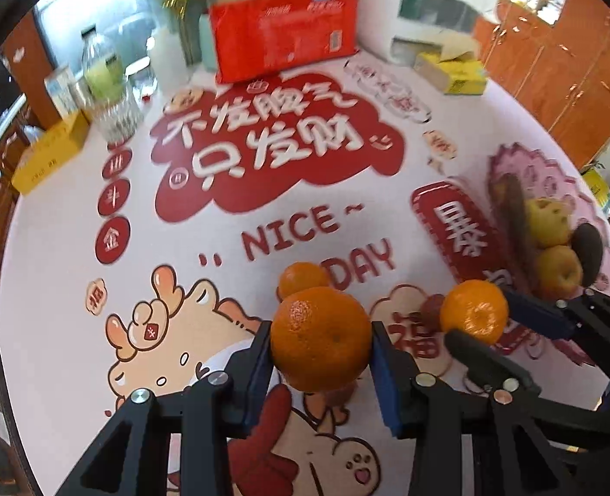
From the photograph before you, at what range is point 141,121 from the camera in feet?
1.129

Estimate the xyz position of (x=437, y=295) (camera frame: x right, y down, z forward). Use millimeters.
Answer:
(112, 40, 204)

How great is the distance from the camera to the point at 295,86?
0.373 m

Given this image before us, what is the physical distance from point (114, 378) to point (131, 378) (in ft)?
0.076

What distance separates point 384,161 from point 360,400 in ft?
0.842

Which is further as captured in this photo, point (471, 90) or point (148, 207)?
point (471, 90)

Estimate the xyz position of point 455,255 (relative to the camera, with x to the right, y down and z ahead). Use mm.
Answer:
(155, 6, 244)

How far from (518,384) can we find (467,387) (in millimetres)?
143

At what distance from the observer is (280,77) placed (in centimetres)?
38.8

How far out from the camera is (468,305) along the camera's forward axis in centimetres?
11.6

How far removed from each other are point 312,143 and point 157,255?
217 millimetres

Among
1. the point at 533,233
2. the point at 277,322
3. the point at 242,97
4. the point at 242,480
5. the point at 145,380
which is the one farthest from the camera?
the point at 242,97

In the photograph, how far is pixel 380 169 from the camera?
291 mm

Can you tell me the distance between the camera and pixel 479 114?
14.72 inches

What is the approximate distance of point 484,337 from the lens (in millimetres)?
111

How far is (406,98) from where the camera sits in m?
0.370

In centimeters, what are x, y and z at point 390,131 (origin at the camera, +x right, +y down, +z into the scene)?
(11.4, -16.0, 32.5)

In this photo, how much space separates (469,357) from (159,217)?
29.7 centimetres

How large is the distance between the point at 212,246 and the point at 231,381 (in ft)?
0.608

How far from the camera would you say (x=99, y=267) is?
0.758ft

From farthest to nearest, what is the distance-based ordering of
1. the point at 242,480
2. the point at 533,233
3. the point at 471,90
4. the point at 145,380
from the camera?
the point at 471,90
the point at 533,233
the point at 145,380
the point at 242,480

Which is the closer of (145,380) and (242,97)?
(145,380)

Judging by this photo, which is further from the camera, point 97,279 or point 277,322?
point 97,279
